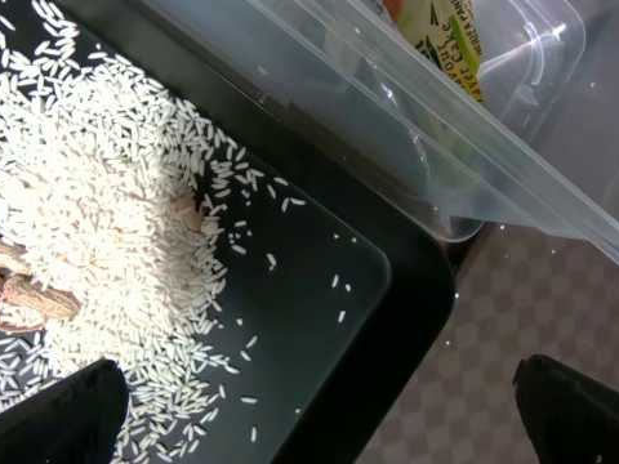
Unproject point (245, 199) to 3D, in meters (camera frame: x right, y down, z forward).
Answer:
(-0.028, -0.015, 0.188)

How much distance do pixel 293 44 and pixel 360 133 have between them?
0.053 m

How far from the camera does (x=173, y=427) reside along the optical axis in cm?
18.6

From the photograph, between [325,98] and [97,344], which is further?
[97,344]

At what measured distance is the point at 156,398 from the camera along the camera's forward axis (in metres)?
0.184

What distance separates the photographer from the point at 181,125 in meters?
0.179

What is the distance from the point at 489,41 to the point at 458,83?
0.156 feet

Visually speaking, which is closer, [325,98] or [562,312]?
[325,98]

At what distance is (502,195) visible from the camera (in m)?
0.133

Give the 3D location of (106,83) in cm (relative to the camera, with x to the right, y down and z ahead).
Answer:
(-8.3, -6.1, 17.1)

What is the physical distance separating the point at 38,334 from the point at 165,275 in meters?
0.055

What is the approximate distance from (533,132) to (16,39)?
23.9 cm

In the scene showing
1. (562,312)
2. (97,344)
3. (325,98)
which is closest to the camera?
(325,98)

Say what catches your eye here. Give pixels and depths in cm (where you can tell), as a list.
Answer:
- snack wrapper (450, 53): 18.0 cm
- black tray (418, 303): 19.0 cm
- clear tub (599, 169)

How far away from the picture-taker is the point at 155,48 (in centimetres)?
16.5

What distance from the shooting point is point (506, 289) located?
0.731ft

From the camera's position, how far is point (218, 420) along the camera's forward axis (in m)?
0.191

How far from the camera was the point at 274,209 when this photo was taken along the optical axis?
0.192 m
